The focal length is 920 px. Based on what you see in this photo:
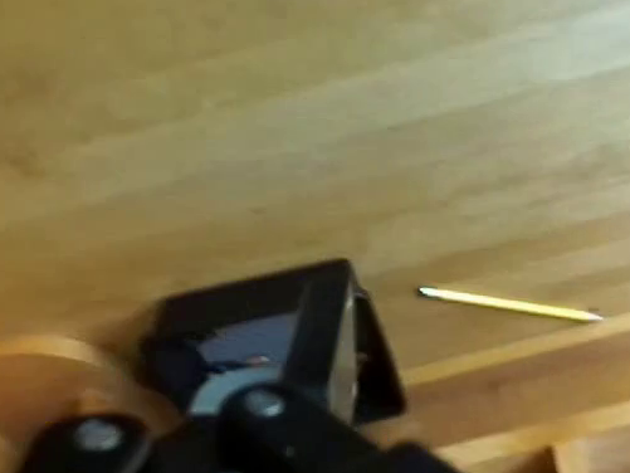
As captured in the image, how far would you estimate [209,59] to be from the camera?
576mm

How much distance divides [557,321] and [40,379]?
42.6 centimetres

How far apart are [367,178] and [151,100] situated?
0.518 ft

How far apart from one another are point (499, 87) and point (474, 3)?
0.07 metres

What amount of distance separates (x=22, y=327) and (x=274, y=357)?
19.4cm

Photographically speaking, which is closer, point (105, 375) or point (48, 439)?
point (48, 439)

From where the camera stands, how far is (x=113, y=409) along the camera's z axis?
2.627 ft

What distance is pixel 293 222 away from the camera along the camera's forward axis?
2.234 feet

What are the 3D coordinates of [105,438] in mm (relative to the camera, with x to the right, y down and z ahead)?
(-24, 23, 111)

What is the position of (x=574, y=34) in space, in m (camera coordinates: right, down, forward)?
(0.167, -0.130, 0.574)

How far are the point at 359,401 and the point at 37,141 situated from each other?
12.91 inches

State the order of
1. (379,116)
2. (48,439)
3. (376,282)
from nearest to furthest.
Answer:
(48,439)
(379,116)
(376,282)

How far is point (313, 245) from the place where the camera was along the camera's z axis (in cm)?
70.0

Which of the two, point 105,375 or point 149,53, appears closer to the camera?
point 149,53

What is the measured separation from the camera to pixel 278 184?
65.3cm

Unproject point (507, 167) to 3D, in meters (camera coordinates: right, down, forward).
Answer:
(0.139, -0.050, 0.654)

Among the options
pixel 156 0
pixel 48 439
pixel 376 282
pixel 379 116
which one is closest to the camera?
pixel 48 439

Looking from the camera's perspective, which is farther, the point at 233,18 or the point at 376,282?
the point at 376,282

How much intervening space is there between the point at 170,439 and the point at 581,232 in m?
0.63

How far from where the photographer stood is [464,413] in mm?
786

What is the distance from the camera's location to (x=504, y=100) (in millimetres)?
610

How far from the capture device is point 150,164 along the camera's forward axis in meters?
0.63

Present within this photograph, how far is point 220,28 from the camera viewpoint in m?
0.56
